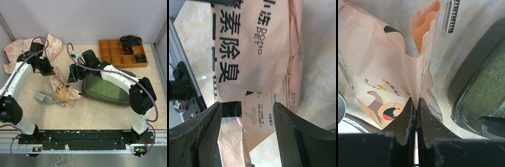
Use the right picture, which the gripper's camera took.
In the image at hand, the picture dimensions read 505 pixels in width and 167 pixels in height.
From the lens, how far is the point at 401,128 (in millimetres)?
86

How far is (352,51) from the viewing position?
0.598ft

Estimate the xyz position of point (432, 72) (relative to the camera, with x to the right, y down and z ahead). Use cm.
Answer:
(2.1, -2.2, 35.4)

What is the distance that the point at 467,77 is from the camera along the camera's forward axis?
0.335 m

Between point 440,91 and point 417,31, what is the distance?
0.261 m

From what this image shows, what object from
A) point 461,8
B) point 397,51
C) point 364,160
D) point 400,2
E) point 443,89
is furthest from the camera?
point 443,89

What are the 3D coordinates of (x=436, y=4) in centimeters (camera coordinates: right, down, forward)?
(1.2, -6.4, 14.5)

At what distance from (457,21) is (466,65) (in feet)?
0.286

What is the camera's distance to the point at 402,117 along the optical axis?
0.101 m

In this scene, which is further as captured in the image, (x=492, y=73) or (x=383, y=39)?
(x=492, y=73)

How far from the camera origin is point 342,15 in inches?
7.60

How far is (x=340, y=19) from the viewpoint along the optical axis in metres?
0.194

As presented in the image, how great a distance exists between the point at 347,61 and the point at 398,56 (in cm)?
6.9

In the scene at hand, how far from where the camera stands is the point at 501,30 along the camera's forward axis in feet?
1.067

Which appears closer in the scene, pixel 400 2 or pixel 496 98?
pixel 400 2

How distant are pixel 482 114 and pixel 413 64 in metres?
0.219

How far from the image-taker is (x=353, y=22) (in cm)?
18.1

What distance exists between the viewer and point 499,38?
0.315m

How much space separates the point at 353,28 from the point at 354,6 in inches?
2.19

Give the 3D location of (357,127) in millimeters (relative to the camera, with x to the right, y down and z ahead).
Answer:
(-109, 74, 302)

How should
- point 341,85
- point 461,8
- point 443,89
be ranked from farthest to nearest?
1. point 443,89
2. point 461,8
3. point 341,85

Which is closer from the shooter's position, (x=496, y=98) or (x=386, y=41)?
(x=386, y=41)

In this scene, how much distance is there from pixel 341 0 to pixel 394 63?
122 millimetres
